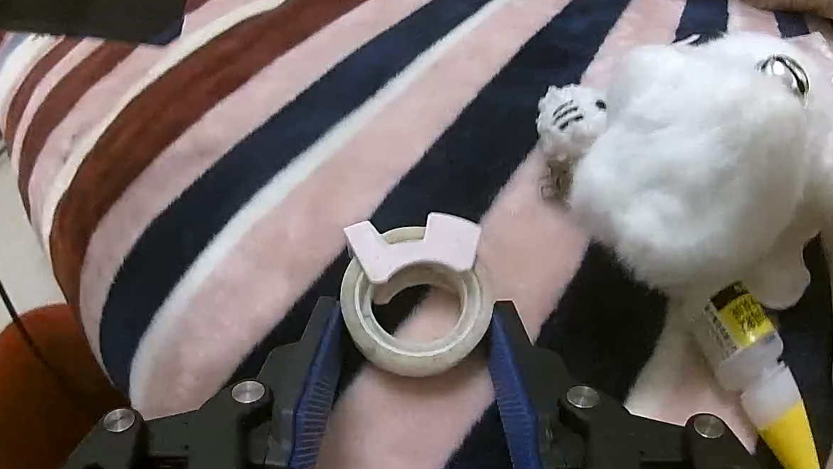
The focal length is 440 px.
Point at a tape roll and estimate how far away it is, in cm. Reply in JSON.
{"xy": [408, 359], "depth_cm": 10.8}
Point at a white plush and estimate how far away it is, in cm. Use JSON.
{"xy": [709, 172], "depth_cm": 7.1}
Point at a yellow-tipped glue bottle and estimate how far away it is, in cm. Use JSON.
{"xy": [737, 336], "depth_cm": 8.7}
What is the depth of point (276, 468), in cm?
6.5
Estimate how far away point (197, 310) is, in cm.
13.2
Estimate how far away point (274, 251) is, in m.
0.14
